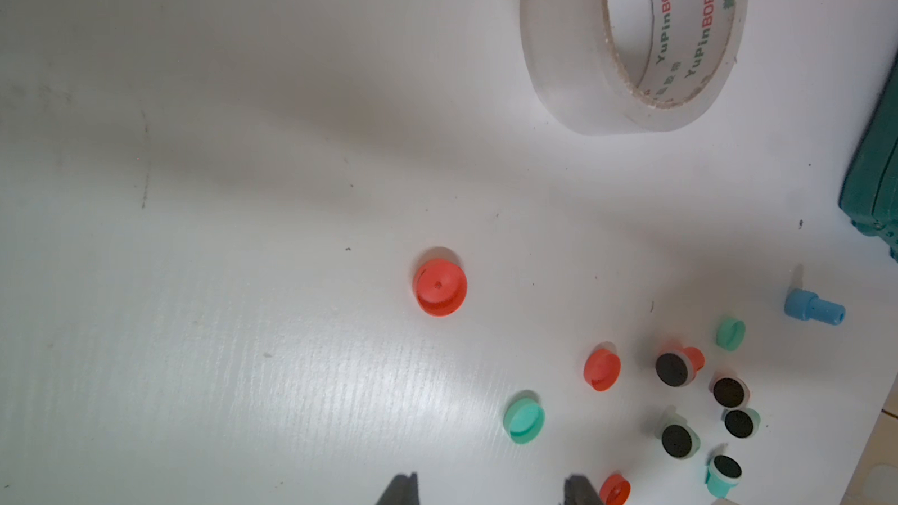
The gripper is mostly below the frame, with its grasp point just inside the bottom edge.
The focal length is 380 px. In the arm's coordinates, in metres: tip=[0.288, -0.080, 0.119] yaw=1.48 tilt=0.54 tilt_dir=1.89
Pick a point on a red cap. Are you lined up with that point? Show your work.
Red cap: pixel (616, 492)
Where the gripper would land: (388, 340)
Gap right in the picture ≈ 0.170 m
Gap up in the picture ≈ -0.157 m
Picture right, in the arm's axes = (cos(yaw), sin(yaw)) = (cos(1.48), sin(1.48)) = (0.091, 0.996)
Picture up, in the arm's axes = (-sin(yaw), cos(yaw)) = (-0.996, 0.091)
Move = gap right * picture right + gap up * picture up = 0.170 * (0.091, 0.996) + (-0.157) * (-0.996, 0.091) = (0.172, 0.155) m
Goal = tip + move = (0.288, -0.080) + (0.172, 0.155) = (0.460, 0.075) m
Length of the move = sqrt(0.172^2 + 0.155^2) = 0.232 m
Lined up (within 0.02 m)? 0.232 >= 0.02, so no
